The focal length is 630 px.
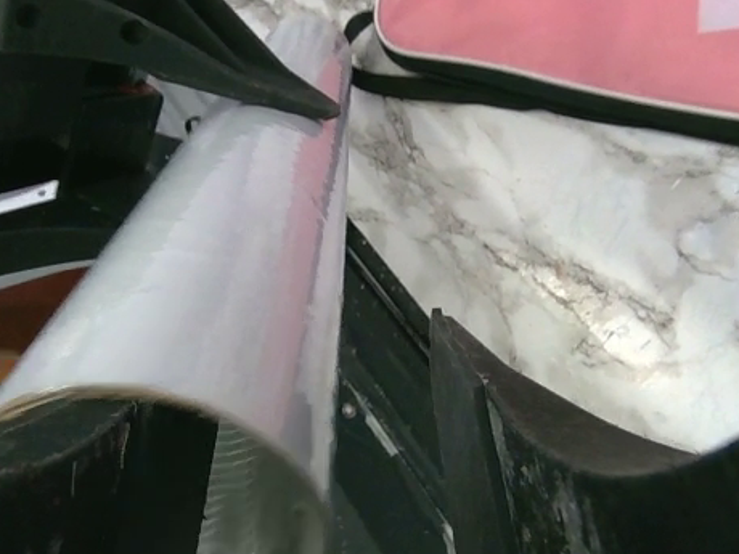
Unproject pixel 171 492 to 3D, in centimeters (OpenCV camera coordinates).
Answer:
(-3.3, 3.6, 10.5)

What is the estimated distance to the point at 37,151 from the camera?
0.772ft

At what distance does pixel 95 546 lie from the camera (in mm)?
75

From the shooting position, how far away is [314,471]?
107 mm

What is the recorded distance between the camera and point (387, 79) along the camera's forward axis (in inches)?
18.55

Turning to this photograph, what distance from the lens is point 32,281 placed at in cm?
65.7

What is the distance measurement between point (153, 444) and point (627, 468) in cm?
6.7

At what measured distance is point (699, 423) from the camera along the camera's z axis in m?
0.35

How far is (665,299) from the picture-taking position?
358 mm

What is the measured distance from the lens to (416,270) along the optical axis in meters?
0.46

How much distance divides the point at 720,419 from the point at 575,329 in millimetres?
89

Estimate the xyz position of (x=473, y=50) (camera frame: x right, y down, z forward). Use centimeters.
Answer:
(6.9, -15.1, 41.4)

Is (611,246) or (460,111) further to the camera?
(460,111)

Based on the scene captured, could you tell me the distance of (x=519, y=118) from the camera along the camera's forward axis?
0.41 m

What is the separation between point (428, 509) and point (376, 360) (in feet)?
0.36

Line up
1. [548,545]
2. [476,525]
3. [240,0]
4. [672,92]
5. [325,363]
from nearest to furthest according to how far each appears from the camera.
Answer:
[548,545] → [476,525] → [325,363] → [672,92] → [240,0]

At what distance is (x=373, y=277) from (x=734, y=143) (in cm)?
25.4

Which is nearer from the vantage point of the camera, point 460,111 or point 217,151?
point 217,151

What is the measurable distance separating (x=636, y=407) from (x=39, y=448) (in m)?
0.35

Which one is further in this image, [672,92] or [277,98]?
[672,92]

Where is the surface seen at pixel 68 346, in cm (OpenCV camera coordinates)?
(-5.1, 1.2, 10.5)

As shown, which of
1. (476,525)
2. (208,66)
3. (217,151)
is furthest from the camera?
(208,66)

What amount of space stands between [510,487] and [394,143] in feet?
1.36
